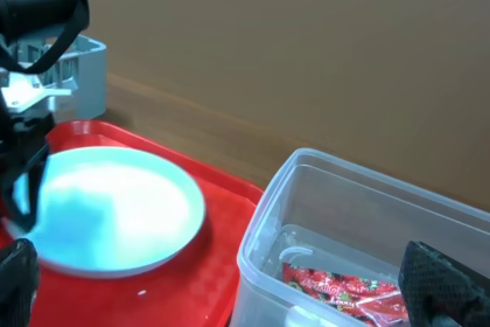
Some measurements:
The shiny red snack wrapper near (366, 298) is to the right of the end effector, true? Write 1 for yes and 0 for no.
1

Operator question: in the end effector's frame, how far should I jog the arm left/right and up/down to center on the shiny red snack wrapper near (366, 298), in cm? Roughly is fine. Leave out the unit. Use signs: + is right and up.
13, -20

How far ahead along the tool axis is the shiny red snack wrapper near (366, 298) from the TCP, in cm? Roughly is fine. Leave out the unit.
16

